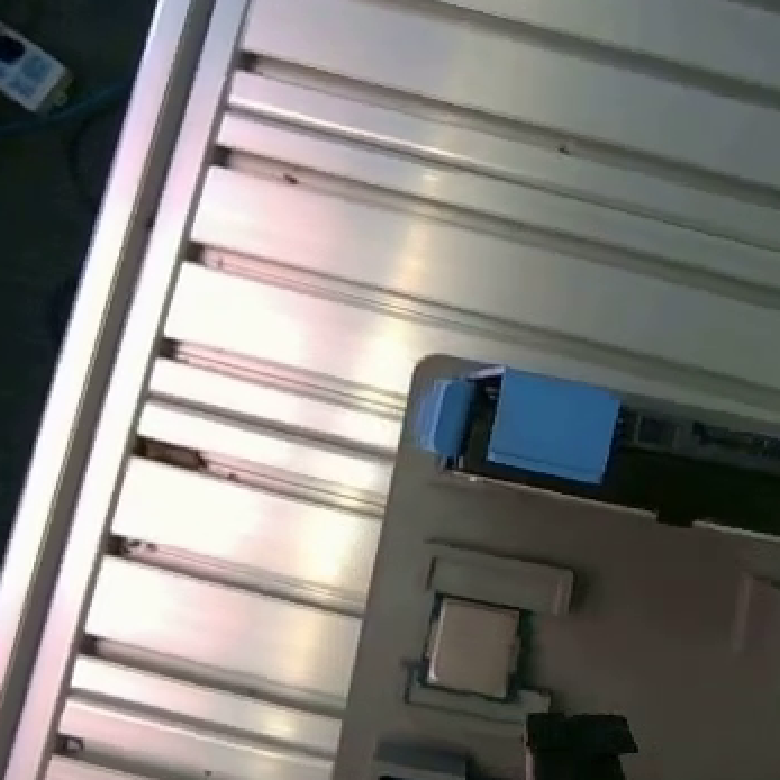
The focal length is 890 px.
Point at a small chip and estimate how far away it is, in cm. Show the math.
Position in the image: (470, 648)
Endpoints: (464, 693), (482, 603)
Span in pixels = √((482 − 464)² + (693 − 603)²) = 92 px
Real span ≈ 3.4 cm
Distance from the camera = focal length × real span ÷ span in pixels = 890 × 3.4 ÷ 92 = 32.9 cm
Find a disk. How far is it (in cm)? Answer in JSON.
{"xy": [745, 479], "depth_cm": 20.0}
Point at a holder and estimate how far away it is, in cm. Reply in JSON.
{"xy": [700, 648], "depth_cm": 34.5}
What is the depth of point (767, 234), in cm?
36.1
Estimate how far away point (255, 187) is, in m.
0.356
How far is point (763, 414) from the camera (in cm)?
35.7
